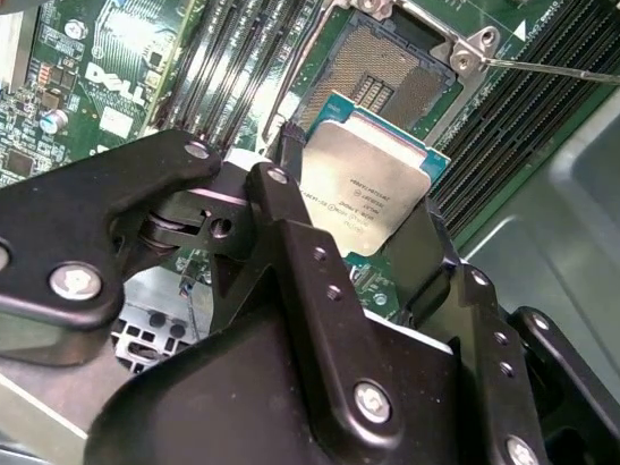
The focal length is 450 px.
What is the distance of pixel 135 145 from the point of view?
0.311ft

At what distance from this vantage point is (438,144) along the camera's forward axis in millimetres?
208

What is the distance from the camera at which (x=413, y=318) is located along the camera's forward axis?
131 millimetres

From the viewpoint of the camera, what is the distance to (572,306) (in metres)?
0.17

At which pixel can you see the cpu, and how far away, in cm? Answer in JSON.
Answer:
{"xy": [370, 182], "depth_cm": 14.5}

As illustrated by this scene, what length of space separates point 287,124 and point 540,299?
0.425ft

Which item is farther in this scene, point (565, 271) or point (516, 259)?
point (516, 259)

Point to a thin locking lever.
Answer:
[568,73]

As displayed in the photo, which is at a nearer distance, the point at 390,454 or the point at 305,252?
the point at 390,454

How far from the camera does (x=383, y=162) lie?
141mm

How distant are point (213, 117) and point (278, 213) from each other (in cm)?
12.0

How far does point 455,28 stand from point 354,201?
0.09 m

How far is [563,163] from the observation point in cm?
20.6

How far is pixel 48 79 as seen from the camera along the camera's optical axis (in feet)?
0.64

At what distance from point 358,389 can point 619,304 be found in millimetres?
136

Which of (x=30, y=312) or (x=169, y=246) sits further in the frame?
(x=169, y=246)

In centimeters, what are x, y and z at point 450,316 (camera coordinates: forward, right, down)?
(10.9, 3.4, 2.1)

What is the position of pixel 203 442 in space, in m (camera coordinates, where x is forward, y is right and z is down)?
(0.054, -0.013, 0.025)

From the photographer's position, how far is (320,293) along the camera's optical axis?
0.251ft
